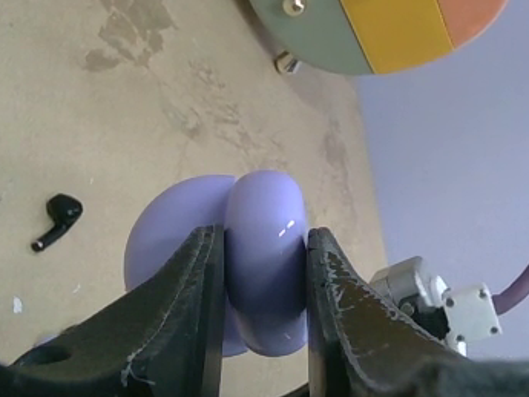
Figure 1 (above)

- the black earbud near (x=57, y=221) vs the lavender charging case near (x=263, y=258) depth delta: 159 millimetres
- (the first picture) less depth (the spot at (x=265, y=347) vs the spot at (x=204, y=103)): The spot at (x=265, y=347)
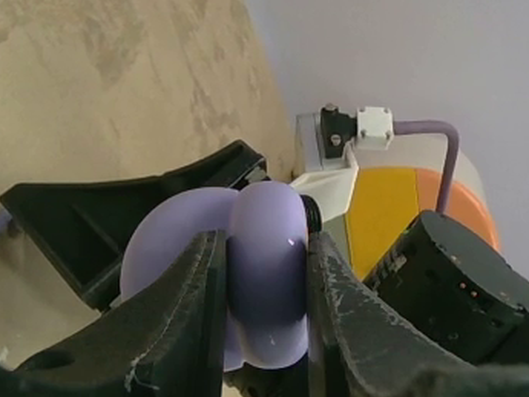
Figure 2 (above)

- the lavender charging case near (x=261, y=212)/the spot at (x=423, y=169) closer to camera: The lavender charging case near (x=261, y=212)
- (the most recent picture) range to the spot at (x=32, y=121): 337 millimetres
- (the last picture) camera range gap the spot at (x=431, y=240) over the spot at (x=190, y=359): 135 millimetres
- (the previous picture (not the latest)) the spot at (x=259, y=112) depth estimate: 552 millimetres
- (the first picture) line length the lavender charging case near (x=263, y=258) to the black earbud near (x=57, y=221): 188 millimetres
